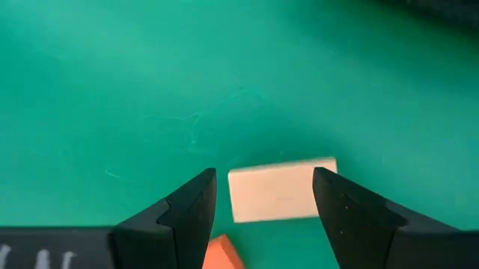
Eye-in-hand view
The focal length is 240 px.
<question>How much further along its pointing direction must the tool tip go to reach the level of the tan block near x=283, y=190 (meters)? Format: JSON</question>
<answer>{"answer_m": 0.019}</answer>
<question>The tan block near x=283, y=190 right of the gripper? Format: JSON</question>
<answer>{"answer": true}</answer>
